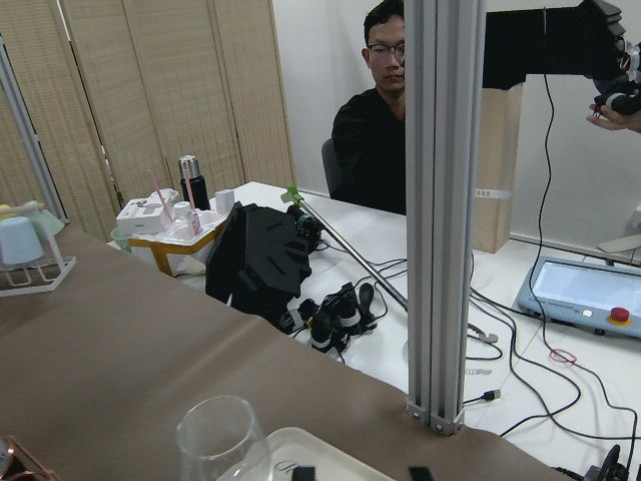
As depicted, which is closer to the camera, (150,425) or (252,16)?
(150,425)

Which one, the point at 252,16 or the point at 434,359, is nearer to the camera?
the point at 434,359

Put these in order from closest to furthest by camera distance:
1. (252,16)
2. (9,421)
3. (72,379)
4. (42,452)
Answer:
(42,452), (9,421), (72,379), (252,16)

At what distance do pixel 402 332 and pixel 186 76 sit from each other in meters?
1.71

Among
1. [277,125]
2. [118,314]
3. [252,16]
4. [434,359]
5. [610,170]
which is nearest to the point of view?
[434,359]

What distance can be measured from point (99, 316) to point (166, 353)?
0.691 ft

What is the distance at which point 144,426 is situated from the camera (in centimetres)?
63.9

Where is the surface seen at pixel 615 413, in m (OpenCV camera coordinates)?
(0.445, 0.264, 0.698)

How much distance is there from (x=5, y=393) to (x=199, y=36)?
182.6 centimetres

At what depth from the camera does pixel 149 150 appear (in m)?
2.05

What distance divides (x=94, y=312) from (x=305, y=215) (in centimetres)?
55.6

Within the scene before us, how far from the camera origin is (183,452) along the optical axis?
35.4 cm

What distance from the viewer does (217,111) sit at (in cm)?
229.1

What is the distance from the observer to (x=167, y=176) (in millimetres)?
2171

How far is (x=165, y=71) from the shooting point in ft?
6.70

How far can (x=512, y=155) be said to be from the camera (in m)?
1.08

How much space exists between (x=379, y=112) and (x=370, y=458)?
1.14m

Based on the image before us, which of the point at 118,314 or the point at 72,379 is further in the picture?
the point at 118,314

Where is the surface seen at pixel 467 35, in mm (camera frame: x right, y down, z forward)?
(118, -164, 374)

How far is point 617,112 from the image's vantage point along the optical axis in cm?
100.1

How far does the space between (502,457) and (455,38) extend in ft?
1.51

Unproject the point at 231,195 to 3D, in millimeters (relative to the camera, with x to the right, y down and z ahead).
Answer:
(-245, -117, 1261)

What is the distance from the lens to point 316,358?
2.370 ft
